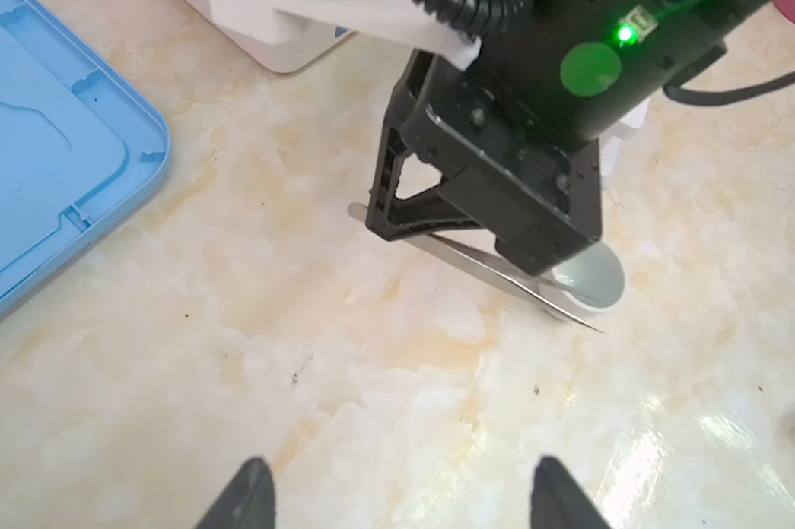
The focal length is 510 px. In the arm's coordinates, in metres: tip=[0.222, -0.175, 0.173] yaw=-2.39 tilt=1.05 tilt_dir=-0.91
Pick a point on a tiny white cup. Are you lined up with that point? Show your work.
Tiny white cup: pixel (593, 280)
Where the gripper would land if lowered straight down: (335, 525)
Gap right in the picture: about 0.132 m
Gap up in the picture: about 0.106 m
Picture right, in the arm's axes = (cos(yaw), sin(yaw)) = (cos(-2.39), sin(-2.39)) = (-0.731, -0.683)
Picture up, in the arm's axes = (-sin(yaw), cos(yaw)) = (0.683, -0.731)
Move = gap right * picture right + gap up * picture up = 0.132 * (-0.731, -0.683) + 0.106 * (0.683, -0.731) = (-0.024, -0.168) m
Goal = tip + move = (0.222, -0.175) + (-0.024, -0.168) = (0.198, -0.343) m
Length of the move = sqrt((-0.024)^2 + (-0.168)^2) = 0.170 m
Lined up (within 0.02 m)? 0.170 >= 0.02, so no
